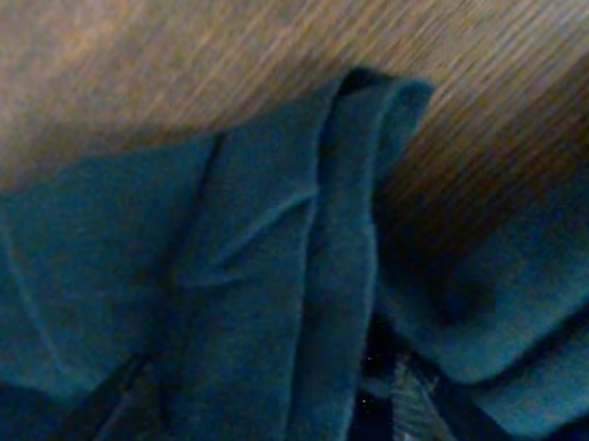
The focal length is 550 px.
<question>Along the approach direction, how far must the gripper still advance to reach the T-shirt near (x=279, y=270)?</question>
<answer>1.1 cm.</answer>
